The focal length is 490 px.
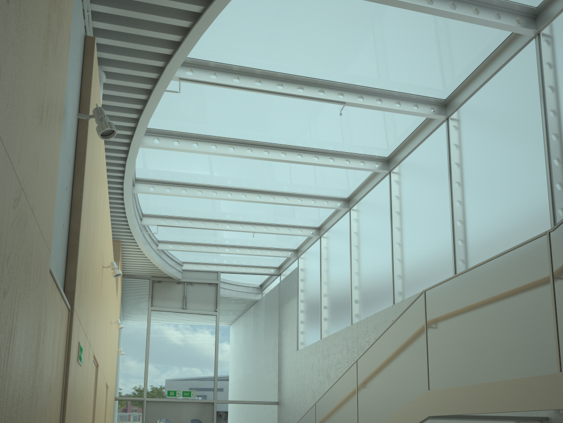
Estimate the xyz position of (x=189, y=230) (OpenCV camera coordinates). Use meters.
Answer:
(-2.27, 0.47, 12.36)

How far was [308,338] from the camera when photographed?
12.2 meters

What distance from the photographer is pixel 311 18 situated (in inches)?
254

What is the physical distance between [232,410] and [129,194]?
7.34 m

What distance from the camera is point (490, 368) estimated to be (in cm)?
374

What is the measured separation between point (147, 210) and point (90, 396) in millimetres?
6377

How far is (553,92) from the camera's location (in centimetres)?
607

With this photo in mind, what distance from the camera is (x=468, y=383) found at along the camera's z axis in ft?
12.9

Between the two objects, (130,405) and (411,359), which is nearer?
(411,359)

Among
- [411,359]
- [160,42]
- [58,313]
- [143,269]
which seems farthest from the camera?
[143,269]

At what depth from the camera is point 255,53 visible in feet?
22.6

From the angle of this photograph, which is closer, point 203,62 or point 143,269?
point 203,62

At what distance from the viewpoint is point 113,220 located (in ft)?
34.0

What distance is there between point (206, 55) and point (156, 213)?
5.18 meters

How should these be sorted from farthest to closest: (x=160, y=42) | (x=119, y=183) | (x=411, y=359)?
1. (x=119, y=183)
2. (x=160, y=42)
3. (x=411, y=359)

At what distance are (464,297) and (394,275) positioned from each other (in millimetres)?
4406

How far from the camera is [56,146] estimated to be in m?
2.44

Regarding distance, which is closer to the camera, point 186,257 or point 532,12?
point 532,12

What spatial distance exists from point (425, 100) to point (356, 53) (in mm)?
1562

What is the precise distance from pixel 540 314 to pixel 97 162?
383 cm

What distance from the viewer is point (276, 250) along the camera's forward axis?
13903 millimetres

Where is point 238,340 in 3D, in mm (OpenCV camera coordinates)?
(-1286, 3745, 14217)

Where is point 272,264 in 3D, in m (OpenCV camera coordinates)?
(-0.27, 1.61, 15.27)
